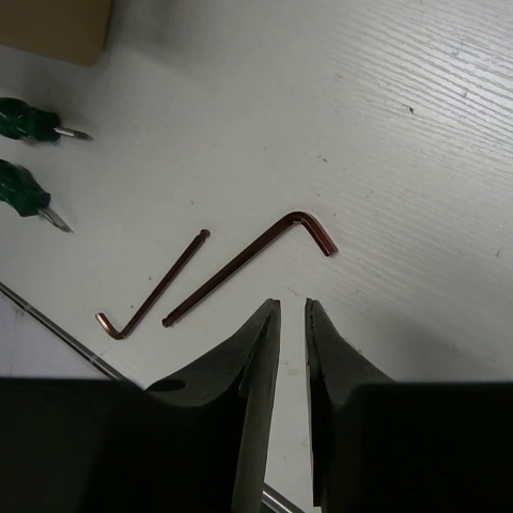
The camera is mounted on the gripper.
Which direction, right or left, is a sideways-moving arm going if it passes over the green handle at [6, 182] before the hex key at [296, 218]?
right
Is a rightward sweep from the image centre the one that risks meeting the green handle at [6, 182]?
no
